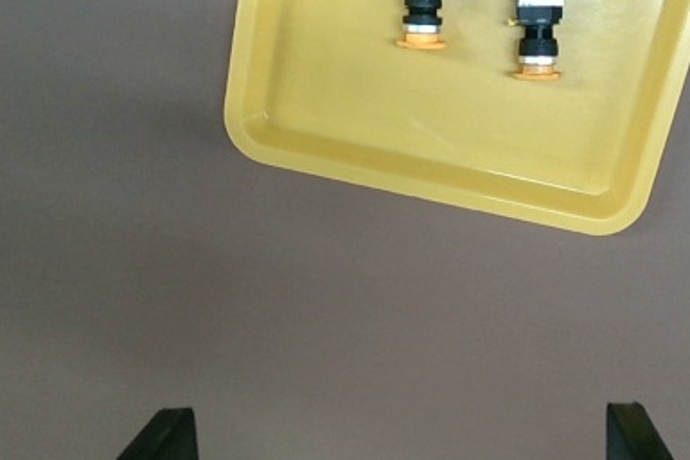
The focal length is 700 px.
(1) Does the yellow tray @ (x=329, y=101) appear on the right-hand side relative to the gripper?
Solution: no
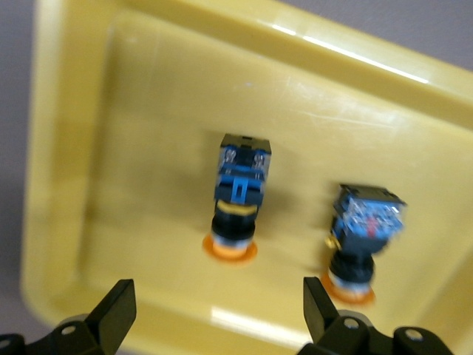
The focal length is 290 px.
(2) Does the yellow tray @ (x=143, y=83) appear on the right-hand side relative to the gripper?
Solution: no
